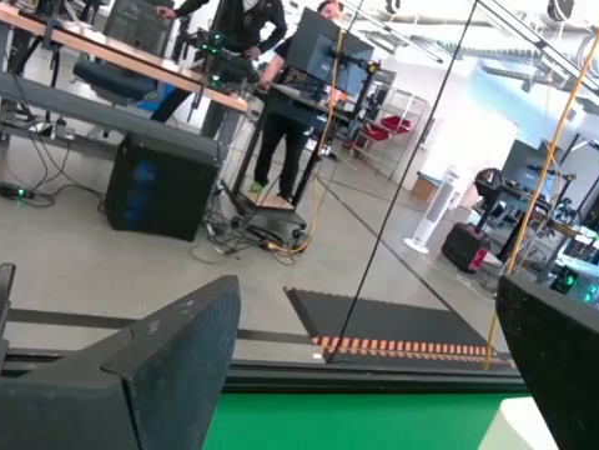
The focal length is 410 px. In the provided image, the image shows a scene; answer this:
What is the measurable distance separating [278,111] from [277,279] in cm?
115.5

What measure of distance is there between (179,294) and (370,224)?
2621 millimetres

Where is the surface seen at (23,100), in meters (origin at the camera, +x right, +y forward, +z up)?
(-1.254, 1.932, 0.565)

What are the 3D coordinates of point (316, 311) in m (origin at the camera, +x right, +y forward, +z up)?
(0.095, 2.204, -0.473)

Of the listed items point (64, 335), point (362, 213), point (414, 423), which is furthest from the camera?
point (362, 213)

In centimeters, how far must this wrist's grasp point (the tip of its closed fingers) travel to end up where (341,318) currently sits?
220.5

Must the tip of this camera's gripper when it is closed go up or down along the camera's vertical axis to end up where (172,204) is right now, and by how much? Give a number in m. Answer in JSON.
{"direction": "up", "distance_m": 0.132}

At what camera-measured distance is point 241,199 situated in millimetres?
3054

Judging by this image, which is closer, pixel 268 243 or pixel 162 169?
pixel 162 169

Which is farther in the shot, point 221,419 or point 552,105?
point 552,105

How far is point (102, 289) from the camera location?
172.5 centimetres

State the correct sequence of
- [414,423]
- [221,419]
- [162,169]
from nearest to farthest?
[221,419] → [414,423] → [162,169]

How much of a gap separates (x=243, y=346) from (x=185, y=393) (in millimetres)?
1734

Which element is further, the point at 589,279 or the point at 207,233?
the point at 589,279

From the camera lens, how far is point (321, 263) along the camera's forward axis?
9.228 feet

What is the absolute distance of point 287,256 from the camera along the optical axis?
2.715m

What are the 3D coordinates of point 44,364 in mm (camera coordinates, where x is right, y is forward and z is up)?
(-160, 264, -88)

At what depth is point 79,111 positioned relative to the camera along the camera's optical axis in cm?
204.4

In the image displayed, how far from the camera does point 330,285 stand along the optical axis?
8.374ft

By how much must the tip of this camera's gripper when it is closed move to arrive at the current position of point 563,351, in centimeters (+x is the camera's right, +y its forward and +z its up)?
(3.4, -3.2, -0.5)

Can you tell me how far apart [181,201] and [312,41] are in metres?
1.324

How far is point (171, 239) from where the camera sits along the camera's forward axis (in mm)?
2337

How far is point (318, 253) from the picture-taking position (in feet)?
9.742

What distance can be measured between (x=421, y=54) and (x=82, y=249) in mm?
4367

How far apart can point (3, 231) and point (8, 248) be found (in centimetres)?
14.0

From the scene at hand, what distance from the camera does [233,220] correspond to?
278.8 cm

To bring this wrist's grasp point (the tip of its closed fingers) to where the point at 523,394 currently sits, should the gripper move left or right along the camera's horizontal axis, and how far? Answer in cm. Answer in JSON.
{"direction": "right", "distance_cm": 27.0}
